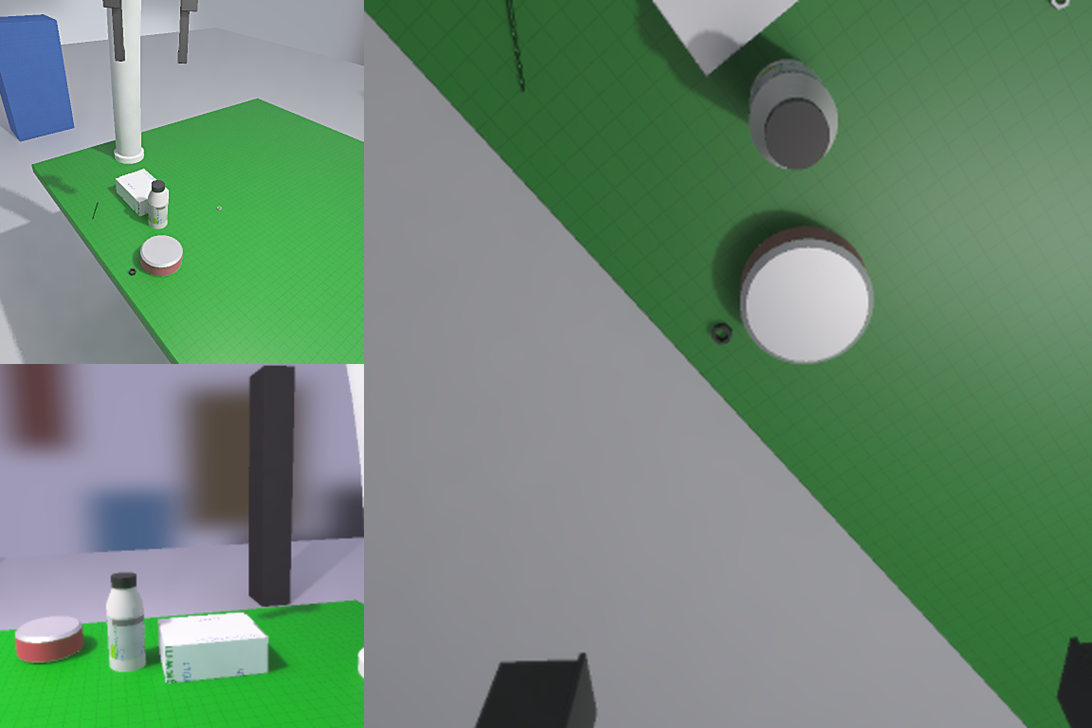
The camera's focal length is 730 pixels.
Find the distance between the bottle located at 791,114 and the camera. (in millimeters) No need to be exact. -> 340
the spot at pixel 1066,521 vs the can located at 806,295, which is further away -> spot at pixel 1066,521
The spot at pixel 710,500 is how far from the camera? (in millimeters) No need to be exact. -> 1374
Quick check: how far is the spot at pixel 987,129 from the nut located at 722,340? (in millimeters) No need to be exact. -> 214
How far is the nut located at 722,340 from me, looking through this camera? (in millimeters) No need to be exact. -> 509
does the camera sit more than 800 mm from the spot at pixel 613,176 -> no
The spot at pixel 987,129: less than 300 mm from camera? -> no
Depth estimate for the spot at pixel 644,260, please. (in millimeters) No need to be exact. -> 491
